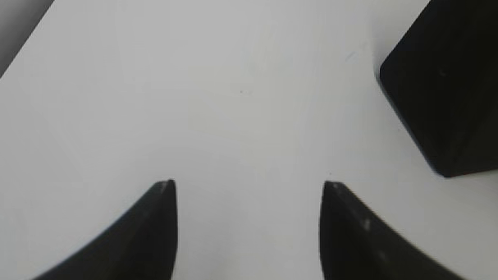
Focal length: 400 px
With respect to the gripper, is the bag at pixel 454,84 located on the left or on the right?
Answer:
right
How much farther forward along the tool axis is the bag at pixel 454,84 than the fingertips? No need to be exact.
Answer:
28 cm
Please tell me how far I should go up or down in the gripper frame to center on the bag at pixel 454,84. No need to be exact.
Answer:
5 cm down
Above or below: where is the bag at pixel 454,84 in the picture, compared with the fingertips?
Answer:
above
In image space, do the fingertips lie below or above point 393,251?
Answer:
above
